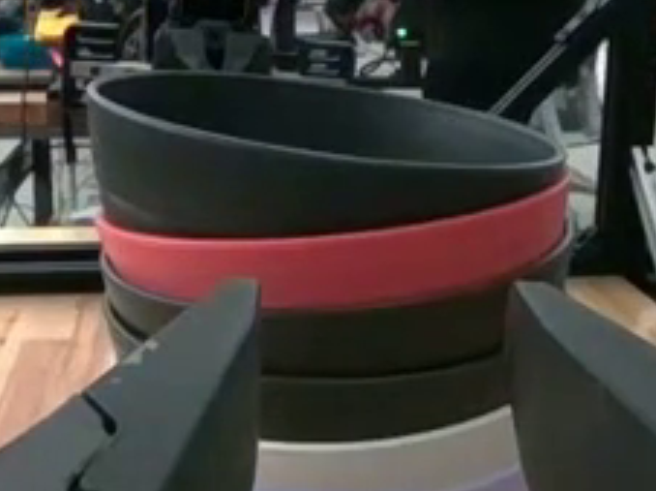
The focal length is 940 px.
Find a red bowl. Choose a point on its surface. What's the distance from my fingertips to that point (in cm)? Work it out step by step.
Where the fingertips would meet: at (401, 329), depth ≈ 11.0 cm
Red bowl: at (381, 268), depth ≈ 23.9 cm
Forward = object depth − fingertip depth = 23.9 − 11.0 = 12.9 cm
Right of the fingertips ≈ 0.7 cm
Down from the fingertips ≈ 0.7 cm
Total distance = √(forward² + right² + down²) = √(12.9² + 0.7² + 0.7²) = 12.9 cm
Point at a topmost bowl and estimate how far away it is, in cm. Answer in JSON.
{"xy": [239, 155], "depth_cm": 23.8}
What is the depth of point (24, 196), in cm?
263.6
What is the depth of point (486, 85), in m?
1.643
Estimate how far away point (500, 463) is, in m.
0.264
